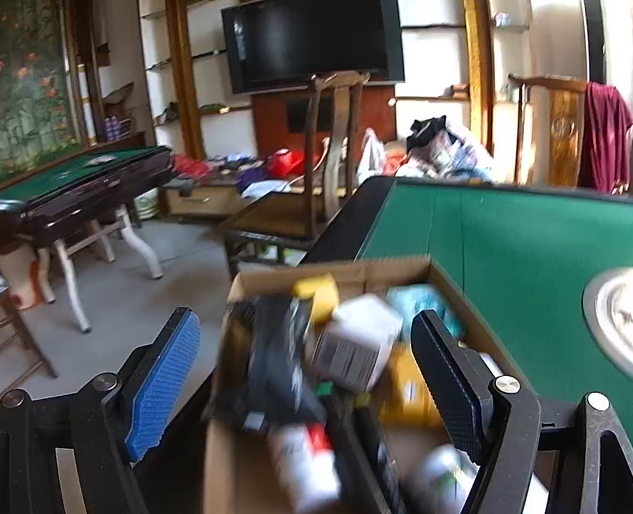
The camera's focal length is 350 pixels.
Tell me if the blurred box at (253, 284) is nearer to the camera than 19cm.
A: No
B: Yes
A: No
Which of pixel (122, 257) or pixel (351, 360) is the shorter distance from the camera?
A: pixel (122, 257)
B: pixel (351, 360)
B: pixel (351, 360)
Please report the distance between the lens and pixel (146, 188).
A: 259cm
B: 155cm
B: 155cm
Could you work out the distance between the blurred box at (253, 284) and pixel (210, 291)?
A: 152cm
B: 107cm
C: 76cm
A: 152cm
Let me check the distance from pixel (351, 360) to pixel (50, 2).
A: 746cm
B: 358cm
B: 358cm
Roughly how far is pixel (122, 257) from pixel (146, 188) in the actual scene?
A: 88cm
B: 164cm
A: 88cm
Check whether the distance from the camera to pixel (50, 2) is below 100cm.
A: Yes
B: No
B: No
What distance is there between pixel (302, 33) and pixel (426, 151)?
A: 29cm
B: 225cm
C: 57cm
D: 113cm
D: 113cm
